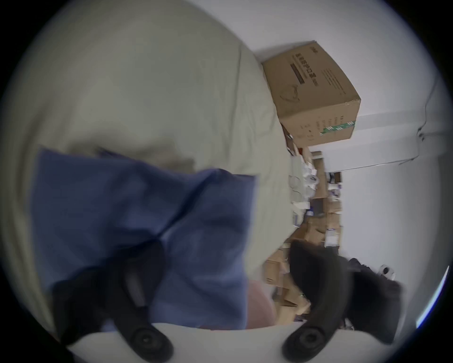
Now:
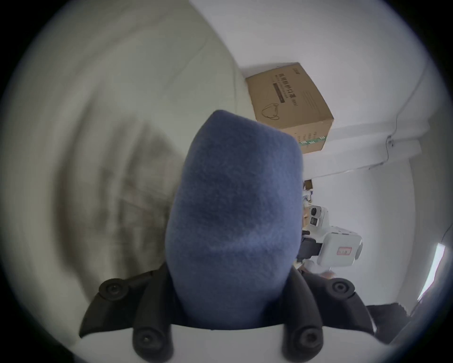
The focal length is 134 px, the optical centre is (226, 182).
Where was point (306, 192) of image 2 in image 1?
[333, 186]
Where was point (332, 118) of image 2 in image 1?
[359, 99]
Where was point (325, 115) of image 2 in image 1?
[351, 95]
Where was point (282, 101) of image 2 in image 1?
[302, 82]
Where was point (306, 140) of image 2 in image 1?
[332, 126]
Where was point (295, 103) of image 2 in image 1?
[316, 83]
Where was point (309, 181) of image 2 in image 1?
[338, 173]
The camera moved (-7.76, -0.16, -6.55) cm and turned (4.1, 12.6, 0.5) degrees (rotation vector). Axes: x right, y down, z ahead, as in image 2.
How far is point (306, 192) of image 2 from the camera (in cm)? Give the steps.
Match in image 1: (333, 186)
Lens distortion: too large to triangulate
Depth by eye ≈ 243.9 cm
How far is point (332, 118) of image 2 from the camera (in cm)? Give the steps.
Match in image 1: (359, 99)
Lens distortion: too large to triangulate
Depth by eye ≈ 58.3 cm
